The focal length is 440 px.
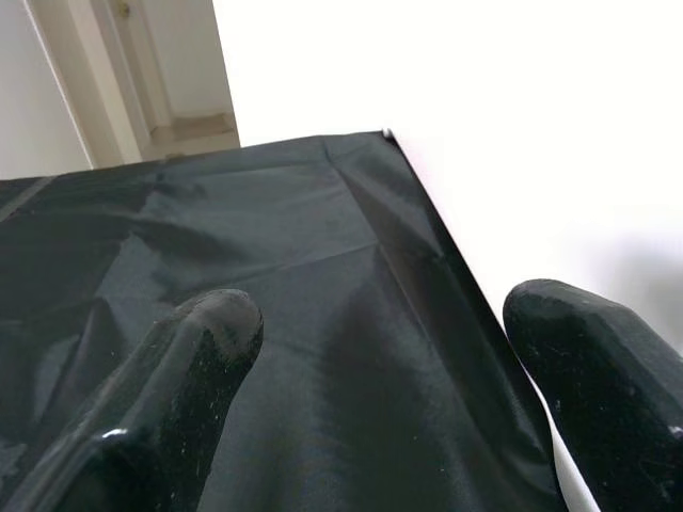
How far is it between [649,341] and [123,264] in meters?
0.335

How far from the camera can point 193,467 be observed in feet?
0.220

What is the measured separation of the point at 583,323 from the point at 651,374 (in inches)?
0.55

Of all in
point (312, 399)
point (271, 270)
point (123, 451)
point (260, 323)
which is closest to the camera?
point (123, 451)

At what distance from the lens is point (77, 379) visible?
22.7cm

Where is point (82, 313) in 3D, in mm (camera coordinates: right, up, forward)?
(-170, -36, 276)

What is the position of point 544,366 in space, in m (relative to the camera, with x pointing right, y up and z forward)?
(0.039, -0.021, 0.084)

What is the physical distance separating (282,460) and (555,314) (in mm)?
134

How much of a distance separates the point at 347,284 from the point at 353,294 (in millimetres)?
12

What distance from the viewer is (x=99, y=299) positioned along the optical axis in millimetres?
288

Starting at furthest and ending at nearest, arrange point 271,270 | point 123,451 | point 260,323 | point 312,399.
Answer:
point 271,270 > point 312,399 > point 260,323 > point 123,451

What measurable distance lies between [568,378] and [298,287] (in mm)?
219

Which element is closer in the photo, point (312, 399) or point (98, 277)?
point (312, 399)

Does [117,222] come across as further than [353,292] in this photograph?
Yes

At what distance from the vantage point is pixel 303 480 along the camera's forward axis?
16.6cm

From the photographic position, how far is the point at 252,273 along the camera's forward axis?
30.1 centimetres

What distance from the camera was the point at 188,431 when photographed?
6.5 centimetres

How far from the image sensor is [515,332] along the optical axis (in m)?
0.095

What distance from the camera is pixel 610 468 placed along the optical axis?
0.066m

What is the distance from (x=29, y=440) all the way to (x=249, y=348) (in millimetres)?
178

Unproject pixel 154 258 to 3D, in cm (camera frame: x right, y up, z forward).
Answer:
(-14.6, -0.1, 32.7)

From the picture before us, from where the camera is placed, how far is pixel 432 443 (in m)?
0.176

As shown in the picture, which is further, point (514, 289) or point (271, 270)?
point (271, 270)
